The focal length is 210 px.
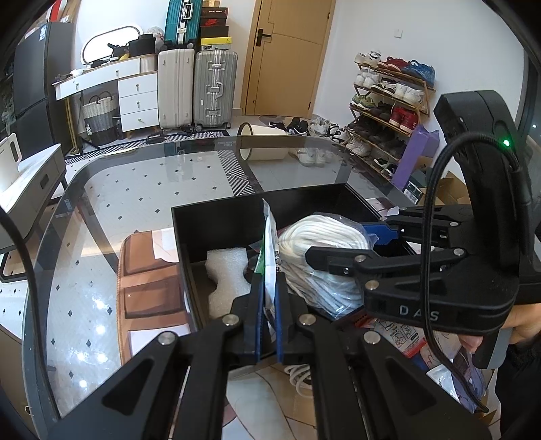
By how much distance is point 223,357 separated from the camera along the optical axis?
0.06m

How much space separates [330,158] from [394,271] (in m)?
0.43

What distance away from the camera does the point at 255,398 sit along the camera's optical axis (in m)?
0.12

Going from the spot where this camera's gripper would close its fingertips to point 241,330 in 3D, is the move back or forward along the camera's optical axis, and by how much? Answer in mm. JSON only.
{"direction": "back", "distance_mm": 52}

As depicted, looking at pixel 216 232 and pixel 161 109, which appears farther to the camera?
pixel 161 109

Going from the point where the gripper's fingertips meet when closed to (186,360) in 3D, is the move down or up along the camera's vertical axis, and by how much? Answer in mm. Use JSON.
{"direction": "down", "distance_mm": 17}

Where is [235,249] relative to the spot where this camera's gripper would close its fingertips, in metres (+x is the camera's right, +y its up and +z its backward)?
(-0.031, 0.013, -0.058)

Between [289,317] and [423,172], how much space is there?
1480mm

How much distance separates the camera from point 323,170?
41.7 cm

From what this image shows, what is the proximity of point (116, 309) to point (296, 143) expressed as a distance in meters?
0.53

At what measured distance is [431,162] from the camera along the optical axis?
114.7 centimetres

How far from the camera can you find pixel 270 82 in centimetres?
193.8

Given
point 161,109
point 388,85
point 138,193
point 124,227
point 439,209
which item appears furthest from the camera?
point 161,109

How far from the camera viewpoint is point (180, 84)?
126.7 centimetres

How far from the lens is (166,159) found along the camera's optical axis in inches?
14.11

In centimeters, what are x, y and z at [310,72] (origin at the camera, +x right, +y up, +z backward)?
(49.0, 181.9, -196.6)

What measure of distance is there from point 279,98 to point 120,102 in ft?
5.66

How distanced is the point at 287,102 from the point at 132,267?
100.17 inches

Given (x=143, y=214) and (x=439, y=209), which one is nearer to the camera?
(x=439, y=209)

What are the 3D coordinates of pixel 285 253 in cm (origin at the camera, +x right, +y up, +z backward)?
(1.3, -2.4, -17.2)

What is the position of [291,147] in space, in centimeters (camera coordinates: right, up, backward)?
(5.6, 19.8, -49.9)

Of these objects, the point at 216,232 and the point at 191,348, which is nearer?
the point at 191,348

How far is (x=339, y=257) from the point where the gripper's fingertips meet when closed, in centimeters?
4.9

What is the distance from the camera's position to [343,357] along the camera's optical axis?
0.06 meters

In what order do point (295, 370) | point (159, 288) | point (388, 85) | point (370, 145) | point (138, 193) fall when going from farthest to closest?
point (370, 145) → point (388, 85) → point (138, 193) → point (159, 288) → point (295, 370)

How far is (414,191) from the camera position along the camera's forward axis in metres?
1.13

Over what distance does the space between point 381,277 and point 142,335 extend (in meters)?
0.18
